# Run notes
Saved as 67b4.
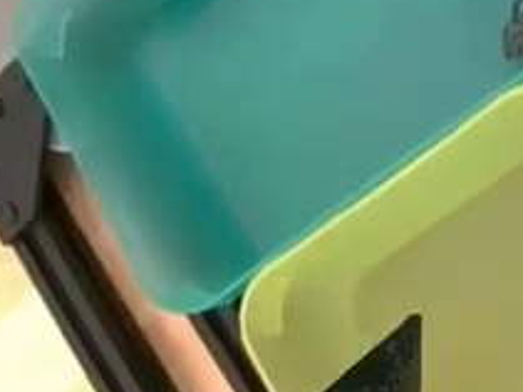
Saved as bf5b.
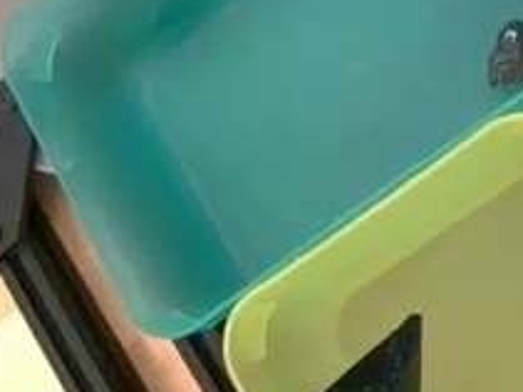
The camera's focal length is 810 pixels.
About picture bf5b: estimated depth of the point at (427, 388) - 0.29 metres
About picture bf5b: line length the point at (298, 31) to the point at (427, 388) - 0.15 metres
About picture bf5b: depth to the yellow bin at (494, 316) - 0.28 metres
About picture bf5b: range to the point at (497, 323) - 0.27 metres
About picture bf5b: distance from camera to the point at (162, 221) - 0.32 metres
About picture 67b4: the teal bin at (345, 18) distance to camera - 0.31 metres
